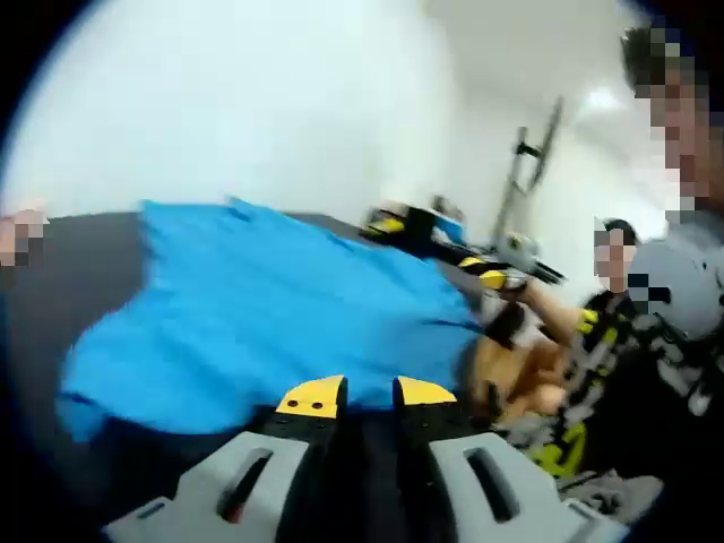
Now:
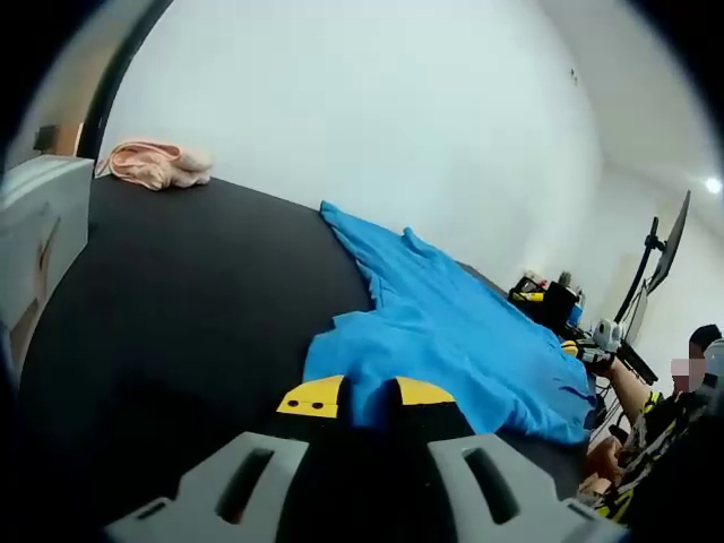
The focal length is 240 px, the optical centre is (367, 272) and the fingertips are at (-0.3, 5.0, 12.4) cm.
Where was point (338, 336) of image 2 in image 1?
[101, 336]
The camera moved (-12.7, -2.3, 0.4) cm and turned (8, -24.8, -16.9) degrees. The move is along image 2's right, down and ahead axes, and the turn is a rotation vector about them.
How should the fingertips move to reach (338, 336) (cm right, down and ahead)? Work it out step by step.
Same point in image 1: (101, 336)
Lens distortion: too large to triangulate
Depth by eye ≈ 15.2 cm
Right of the camera ≈ -1.9 cm
Down from the camera ≈ 4.2 cm
From the fingertips = (right, down, depth) − fingertips = (-1.9, 4.2, 15.2) − (-0.3, 5.0, 12.4) = (-1.6, -0.8, 2.8) cm
Between the fingers? no
